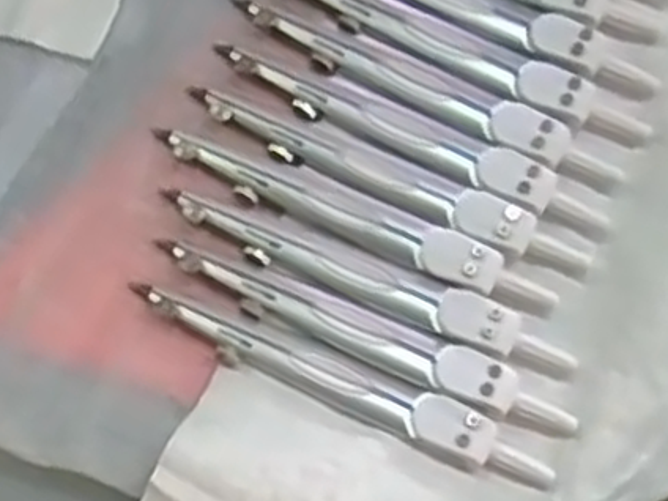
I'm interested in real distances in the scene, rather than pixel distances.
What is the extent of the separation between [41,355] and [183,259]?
0.049 meters

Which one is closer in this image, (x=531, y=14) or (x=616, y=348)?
(x=616, y=348)

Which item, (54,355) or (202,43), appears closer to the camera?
(54,355)

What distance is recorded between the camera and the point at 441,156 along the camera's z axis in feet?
1.090

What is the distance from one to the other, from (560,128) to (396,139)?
0.162 ft

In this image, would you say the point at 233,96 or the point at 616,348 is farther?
the point at 233,96

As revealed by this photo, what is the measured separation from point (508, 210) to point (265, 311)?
0.253 feet

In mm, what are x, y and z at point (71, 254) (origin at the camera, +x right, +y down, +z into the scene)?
(-79, 1, 333)

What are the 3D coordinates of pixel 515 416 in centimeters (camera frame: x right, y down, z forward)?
(5.1, 4.7, 30.8)

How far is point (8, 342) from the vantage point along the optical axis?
1.047 feet

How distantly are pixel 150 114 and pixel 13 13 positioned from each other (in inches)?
2.27

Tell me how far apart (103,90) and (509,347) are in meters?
0.149

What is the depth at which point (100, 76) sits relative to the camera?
0.349 m

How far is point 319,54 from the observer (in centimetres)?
34.7

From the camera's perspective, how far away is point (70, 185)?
34.0 cm

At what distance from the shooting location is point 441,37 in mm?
347

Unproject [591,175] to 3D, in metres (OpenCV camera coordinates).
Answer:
(0.077, -0.022, 0.330)

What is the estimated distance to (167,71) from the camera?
1.141 ft

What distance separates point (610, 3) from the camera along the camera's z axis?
1.129ft

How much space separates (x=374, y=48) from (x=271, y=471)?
137 millimetres

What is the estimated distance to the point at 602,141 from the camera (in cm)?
33.4
